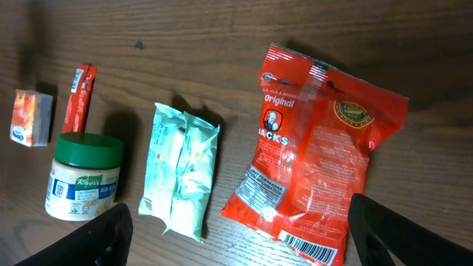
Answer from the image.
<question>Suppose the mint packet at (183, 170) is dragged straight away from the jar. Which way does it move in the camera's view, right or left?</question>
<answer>right</answer>
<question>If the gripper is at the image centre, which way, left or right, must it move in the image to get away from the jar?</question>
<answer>right</answer>
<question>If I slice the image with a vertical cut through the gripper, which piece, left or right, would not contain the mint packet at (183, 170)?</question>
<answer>right</answer>
